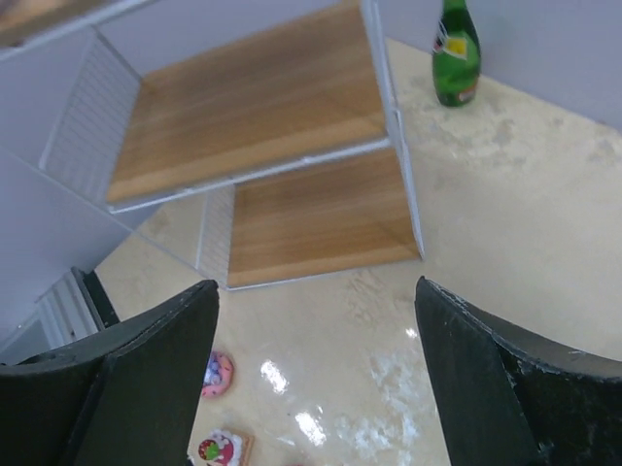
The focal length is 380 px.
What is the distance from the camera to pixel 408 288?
1.642 ft

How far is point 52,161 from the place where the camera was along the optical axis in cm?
34.0

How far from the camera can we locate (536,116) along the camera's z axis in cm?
54.5

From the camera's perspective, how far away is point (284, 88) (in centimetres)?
36.4

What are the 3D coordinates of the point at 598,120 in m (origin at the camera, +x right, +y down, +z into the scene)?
(0.378, -0.160, 0.511)

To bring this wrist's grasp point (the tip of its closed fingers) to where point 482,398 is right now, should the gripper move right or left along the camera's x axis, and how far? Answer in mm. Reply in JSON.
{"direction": "right", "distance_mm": 39}

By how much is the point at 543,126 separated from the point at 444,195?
17.0cm

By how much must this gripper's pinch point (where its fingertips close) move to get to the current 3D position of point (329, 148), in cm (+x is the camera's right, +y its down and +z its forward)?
(1.1, -9.3, 16.6)

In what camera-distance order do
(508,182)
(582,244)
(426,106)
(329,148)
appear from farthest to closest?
(426,106)
(508,182)
(582,244)
(329,148)

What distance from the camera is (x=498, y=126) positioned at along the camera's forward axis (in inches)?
22.02

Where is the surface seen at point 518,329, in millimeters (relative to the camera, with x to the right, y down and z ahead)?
(48, 22, 92)

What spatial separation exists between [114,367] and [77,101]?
0.399 metres

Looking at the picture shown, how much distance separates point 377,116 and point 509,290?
0.941ft

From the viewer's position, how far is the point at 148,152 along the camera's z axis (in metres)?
0.397

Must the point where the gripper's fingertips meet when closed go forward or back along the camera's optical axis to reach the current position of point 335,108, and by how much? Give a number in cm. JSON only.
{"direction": "forward", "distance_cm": 17.9}

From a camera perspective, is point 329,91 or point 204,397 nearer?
point 329,91

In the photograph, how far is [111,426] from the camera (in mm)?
72

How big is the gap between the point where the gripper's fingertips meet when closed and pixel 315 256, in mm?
403

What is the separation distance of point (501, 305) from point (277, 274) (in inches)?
11.86

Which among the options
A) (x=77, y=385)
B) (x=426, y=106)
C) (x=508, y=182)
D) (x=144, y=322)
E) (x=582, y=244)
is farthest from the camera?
(x=426, y=106)

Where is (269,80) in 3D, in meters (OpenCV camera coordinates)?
(-0.049, -0.158, 0.378)

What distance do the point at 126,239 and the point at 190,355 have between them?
68.9 cm

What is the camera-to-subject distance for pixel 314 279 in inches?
21.75

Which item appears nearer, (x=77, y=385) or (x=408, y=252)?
(x=77, y=385)

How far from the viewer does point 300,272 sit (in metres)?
0.552

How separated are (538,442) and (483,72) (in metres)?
0.654

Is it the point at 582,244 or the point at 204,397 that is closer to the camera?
the point at 582,244
